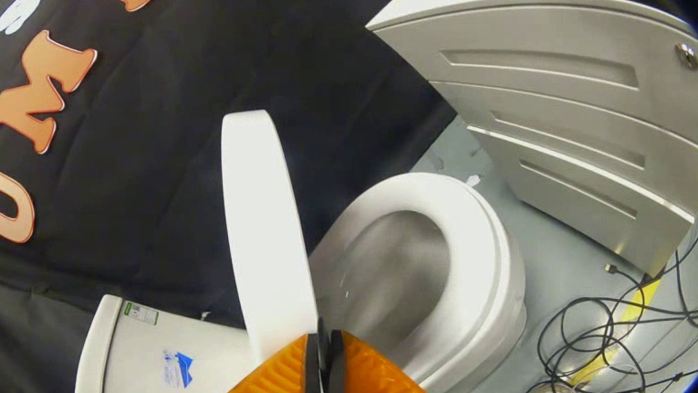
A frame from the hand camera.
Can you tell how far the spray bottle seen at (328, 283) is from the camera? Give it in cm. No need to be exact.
This photo doesn't show any spray bottle.

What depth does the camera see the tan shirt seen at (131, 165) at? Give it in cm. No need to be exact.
I can't answer that: there isn't a tan shirt in the photo.

Locate any seat with one point.
(488, 261)

Need depth of the toilet lid seen at (264, 229) from the camera. Give it in cm. No need to be exact.
14 cm

I want to know how far pixel (240, 14) is from the camera. Give it in cm. No need to be exact.
67 cm

Measure the straight-line distance from pixel (518, 183) to pixel (179, 15). Give it in cm. No need to be exact.
99 cm

What distance separates the tank from the camera? Give it in cm. No need to be exact.
29 cm

